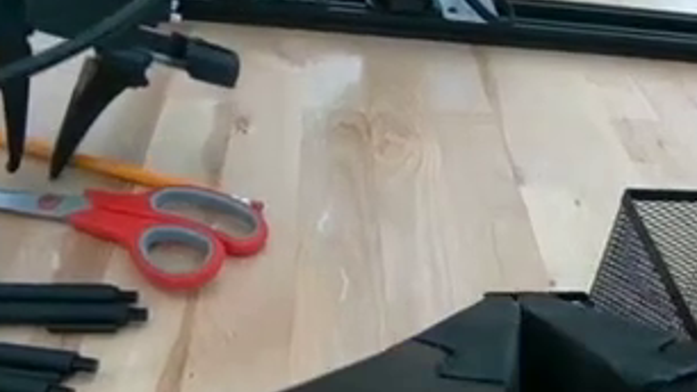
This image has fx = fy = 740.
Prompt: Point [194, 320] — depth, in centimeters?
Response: 37.0 centimeters

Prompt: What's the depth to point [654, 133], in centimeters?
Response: 54.8 centimeters

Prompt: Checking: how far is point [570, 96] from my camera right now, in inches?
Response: 23.0 inches

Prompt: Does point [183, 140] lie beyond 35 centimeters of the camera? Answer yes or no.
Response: Yes

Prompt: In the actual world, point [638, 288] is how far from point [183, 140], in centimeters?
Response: 30.7 centimeters

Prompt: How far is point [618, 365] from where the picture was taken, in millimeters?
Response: 65 millimeters

